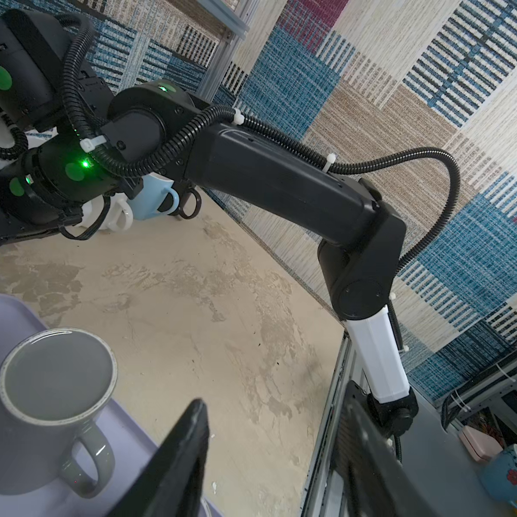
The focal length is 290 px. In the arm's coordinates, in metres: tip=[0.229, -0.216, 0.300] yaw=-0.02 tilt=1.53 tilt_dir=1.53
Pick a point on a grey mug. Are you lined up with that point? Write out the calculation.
Grey mug: at (50, 403)
Where the gripper would land if lowered straight down: below the image
Gap right in the image ≈ -0.081 m
Gap up in the image ≈ 0.074 m
Image right, in the arm's axes = (cos(yaw), sin(yaw)) = (cos(-0.02), sin(-0.02)) = (1.000, -0.020)
Image up, in the arm's axes = (-sin(yaw), cos(yaw)) = (0.020, 1.000)
Move = gap right × image right + gap up × image up = -0.081 × (1.000, -0.020) + 0.074 × (0.020, 1.000) = (-0.080, 0.076) m
New position = tip + move = (0.229, -0.216) + (-0.080, 0.076) = (0.149, -0.140) m
Distance to move = √((-0.080)² + 0.076²) = 0.110 m
Lined up (within 0.02 m)? 0.110 ≥ 0.02, so no
